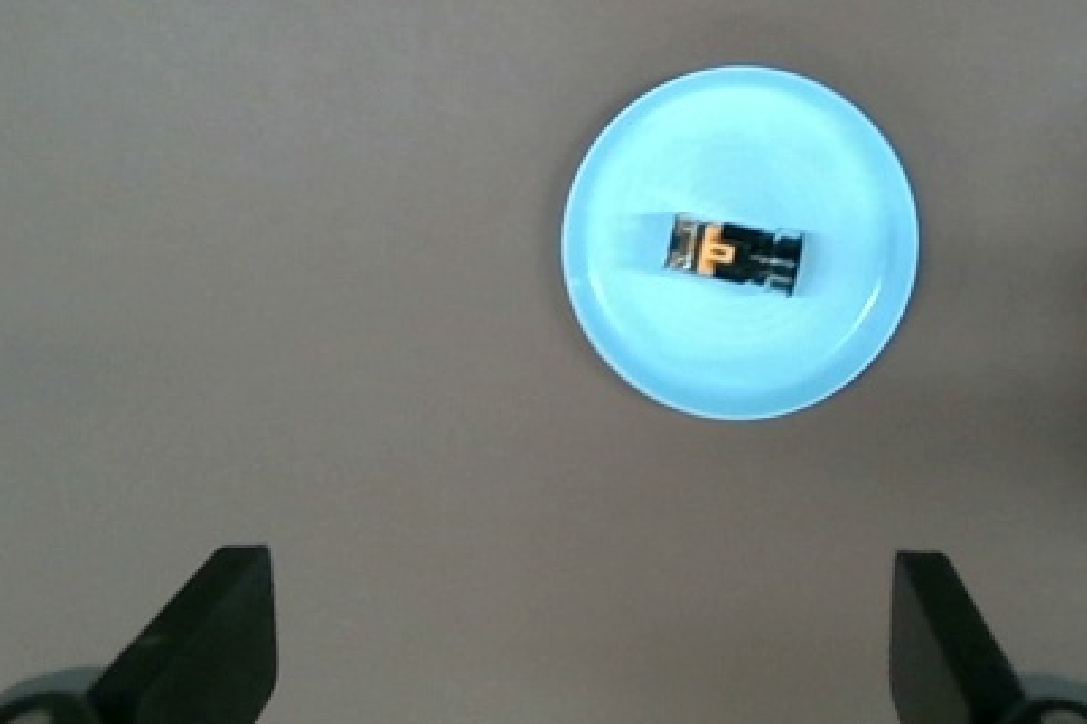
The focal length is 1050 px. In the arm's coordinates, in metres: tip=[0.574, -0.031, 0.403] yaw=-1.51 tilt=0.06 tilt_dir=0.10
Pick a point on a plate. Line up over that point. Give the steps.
Plate: pixel (738, 145)
Going straight down, the gripper lands at: (633, 305)
Offset right in the image: about 0.058 m
Offset up in the image: about 0.085 m
Image right, in the arm's axes = (cos(yaw), sin(yaw)) = (cos(-1.51), sin(-1.51)) = (0.061, -0.998)
Image up, in the arm's axes = (-sin(yaw), cos(yaw)) = (0.998, 0.061)
Move = offset right * image right + offset up * image up = 0.058 * (0.061, -0.998) + 0.085 * (0.998, 0.061) = (0.088, -0.053) m
Target = tip + move = (0.574, -0.031) + (0.088, -0.053) = (0.662, -0.084) m
Length of the move = sqrt(0.088^2 + (-0.053)^2) = 0.103 m
Lined up already (within 0.02 m)? 0.103 >= 0.02, so no
